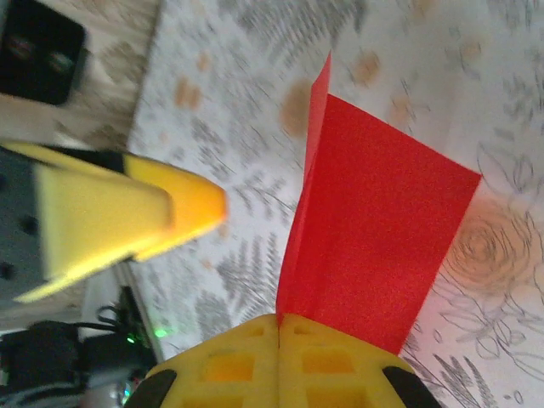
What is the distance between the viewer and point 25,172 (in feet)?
0.322

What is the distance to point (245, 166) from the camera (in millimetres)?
284

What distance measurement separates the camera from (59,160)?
0.378ft

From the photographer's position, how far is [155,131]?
1.490 feet

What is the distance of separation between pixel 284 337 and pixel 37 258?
0.079 m

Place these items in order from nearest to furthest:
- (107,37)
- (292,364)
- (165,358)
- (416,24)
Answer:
(292,364) → (416,24) → (165,358) → (107,37)

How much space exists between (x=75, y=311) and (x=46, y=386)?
0.464m

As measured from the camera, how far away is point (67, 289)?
708 millimetres

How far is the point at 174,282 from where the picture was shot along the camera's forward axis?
1.239 feet

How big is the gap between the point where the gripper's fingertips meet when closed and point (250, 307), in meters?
0.181

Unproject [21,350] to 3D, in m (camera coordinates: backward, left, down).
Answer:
(-0.348, 0.268, 0.156)

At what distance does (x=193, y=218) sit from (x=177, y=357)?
4.19 inches

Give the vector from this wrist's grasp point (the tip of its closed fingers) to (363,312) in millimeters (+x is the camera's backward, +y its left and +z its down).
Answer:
(-63, -41, 16)

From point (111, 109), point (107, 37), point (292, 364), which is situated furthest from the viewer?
point (111, 109)

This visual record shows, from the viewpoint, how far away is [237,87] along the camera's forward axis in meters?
0.302

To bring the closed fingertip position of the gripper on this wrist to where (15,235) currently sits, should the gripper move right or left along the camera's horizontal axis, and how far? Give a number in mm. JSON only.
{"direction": "left", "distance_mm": 80}

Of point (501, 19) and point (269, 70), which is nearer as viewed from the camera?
point (501, 19)

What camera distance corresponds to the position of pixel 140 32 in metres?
0.529

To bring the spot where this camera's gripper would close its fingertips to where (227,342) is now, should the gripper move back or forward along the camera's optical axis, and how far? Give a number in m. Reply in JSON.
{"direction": "back", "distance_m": 0.020}

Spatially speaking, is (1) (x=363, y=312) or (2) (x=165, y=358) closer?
(1) (x=363, y=312)

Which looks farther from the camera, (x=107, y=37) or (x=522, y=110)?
(x=107, y=37)

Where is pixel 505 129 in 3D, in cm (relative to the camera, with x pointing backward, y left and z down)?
(-13.8, -9.7, -3.1)

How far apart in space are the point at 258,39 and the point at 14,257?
0.810 feet

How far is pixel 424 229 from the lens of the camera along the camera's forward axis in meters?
0.152

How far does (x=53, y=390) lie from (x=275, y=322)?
1.282 feet

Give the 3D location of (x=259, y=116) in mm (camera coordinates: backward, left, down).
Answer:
(-272, 12, -72)

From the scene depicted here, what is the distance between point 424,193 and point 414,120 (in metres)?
0.043
